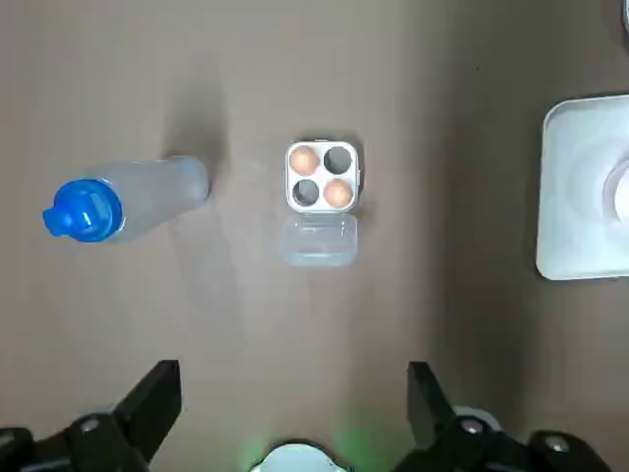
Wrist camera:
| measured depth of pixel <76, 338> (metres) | 0.691 |
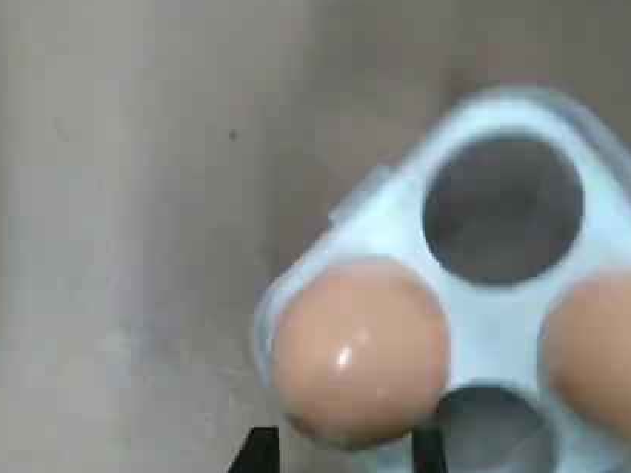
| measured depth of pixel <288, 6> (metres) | 0.173 |
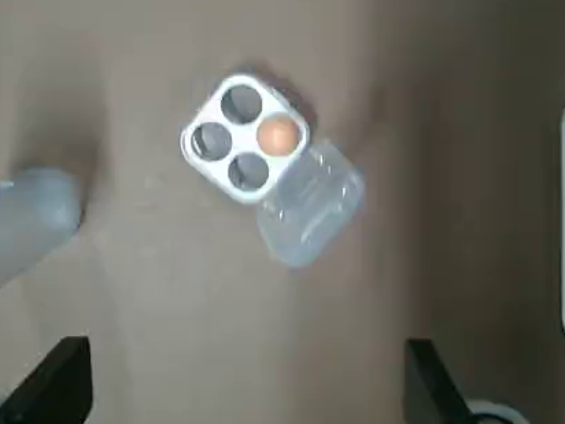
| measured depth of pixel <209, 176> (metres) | 0.523 |
